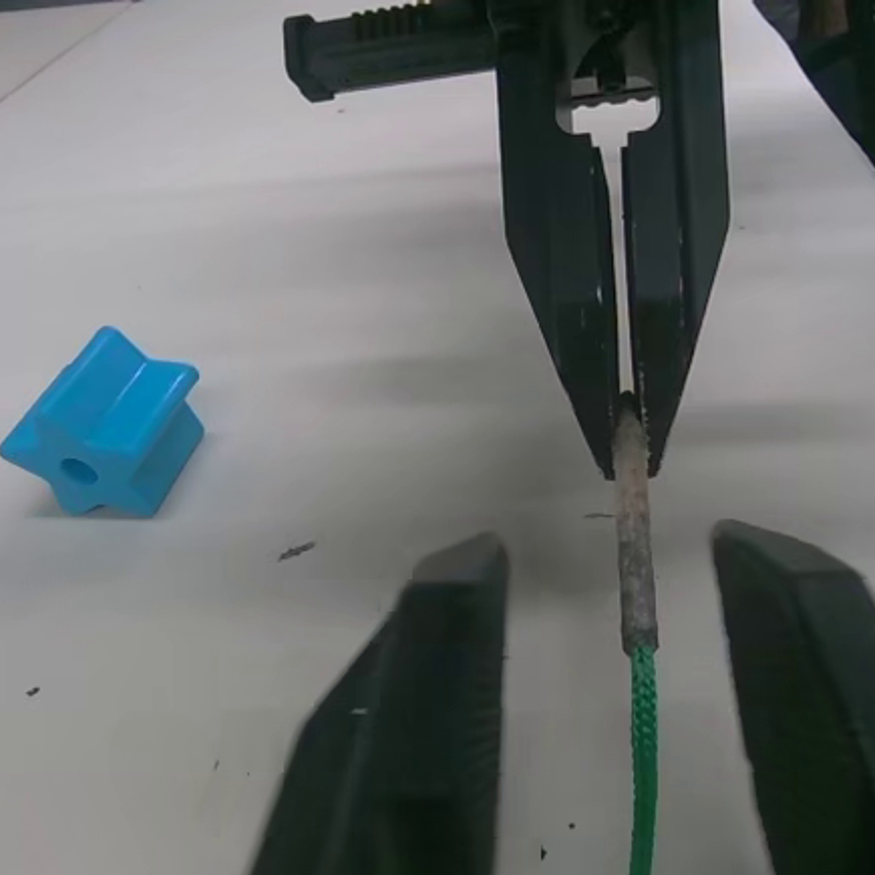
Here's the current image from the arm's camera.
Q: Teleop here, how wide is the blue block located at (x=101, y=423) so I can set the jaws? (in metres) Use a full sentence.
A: The physical width of the blue block located at (x=101, y=423) comes out to 0.039 metres.
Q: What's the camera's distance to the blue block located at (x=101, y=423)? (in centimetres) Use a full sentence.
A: The depth of the blue block located at (x=101, y=423) is 16.0 centimetres.
